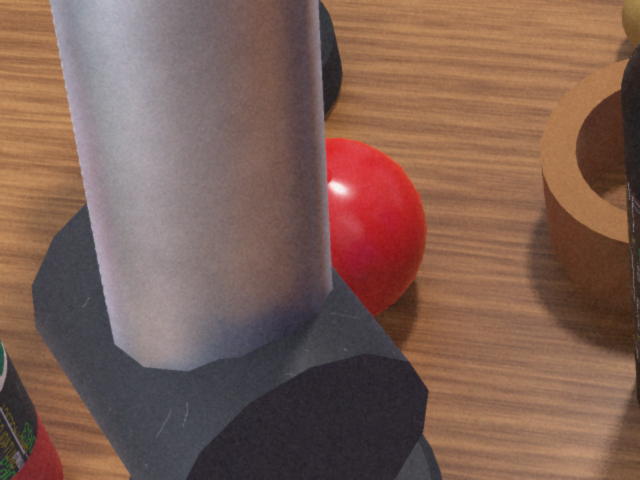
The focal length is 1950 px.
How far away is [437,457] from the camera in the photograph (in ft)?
2.617

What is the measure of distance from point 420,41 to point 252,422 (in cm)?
37.0

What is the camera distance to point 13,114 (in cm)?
95.3

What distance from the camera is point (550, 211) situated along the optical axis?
828 millimetres

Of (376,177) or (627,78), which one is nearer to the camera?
(627,78)

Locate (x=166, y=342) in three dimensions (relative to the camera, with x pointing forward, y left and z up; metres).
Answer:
(0.613, 0.048, -0.032)

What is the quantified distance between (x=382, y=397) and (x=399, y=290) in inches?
6.99

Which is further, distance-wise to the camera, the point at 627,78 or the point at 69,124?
the point at 69,124

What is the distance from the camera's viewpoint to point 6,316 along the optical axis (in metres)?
0.877

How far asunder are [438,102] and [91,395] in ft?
1.019

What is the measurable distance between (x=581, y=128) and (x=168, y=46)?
1.148ft

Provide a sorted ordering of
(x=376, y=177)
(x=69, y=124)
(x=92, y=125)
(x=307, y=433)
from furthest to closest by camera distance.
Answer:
(x=69, y=124), (x=376, y=177), (x=307, y=433), (x=92, y=125)

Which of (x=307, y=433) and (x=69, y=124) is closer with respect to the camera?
(x=307, y=433)

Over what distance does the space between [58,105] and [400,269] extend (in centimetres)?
23.1

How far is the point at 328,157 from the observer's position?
0.808m

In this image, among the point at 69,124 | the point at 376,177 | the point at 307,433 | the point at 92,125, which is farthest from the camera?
the point at 69,124

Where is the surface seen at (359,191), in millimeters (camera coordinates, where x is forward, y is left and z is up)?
(797, -16, 20)

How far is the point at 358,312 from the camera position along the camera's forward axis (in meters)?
0.644

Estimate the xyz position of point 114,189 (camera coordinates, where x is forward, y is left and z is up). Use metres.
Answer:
(0.567, 0.060, 0.015)

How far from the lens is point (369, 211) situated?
795 millimetres

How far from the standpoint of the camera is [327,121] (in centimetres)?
91.8

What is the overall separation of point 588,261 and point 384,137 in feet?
0.442

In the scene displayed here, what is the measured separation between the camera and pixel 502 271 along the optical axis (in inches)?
33.44
